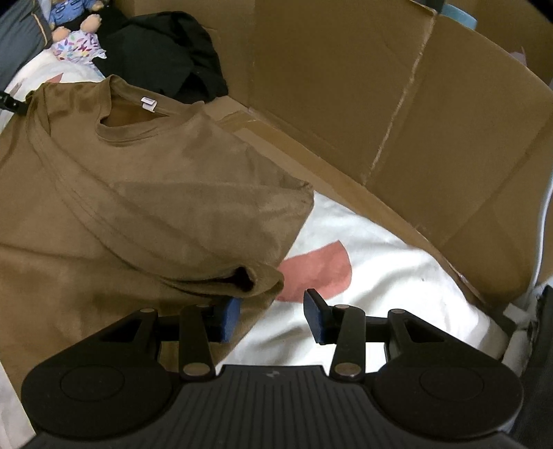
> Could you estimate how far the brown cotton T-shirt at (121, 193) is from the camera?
~23.4 cm
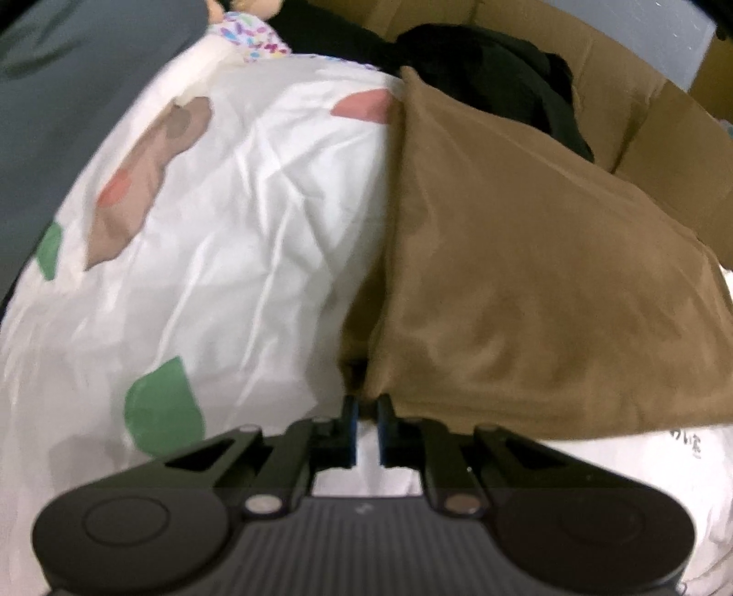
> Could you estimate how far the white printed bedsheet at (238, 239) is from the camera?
~21.7 cm
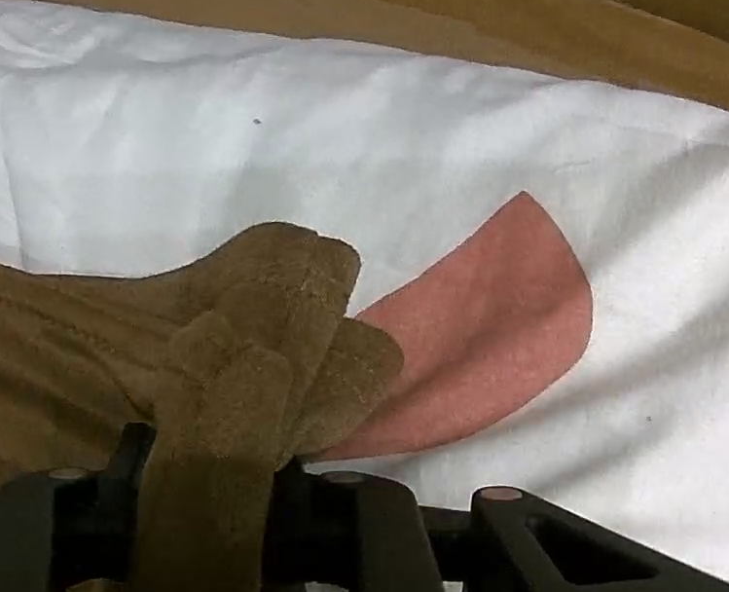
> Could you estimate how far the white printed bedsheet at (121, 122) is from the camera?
~20.8 cm
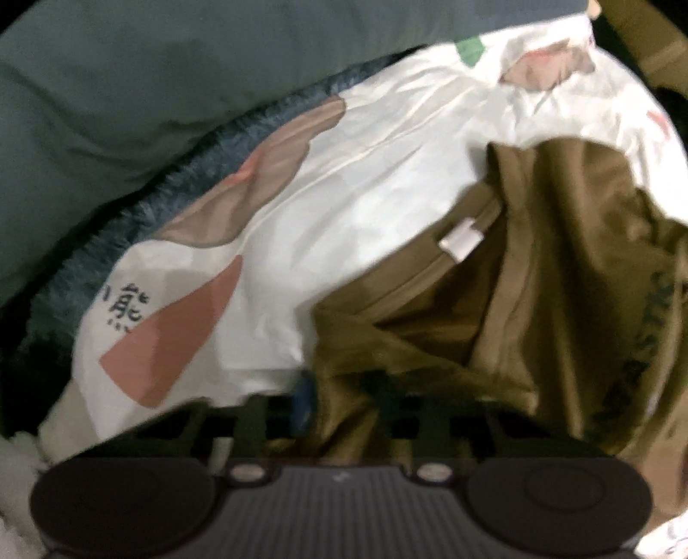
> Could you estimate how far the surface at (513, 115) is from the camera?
~23.6 cm
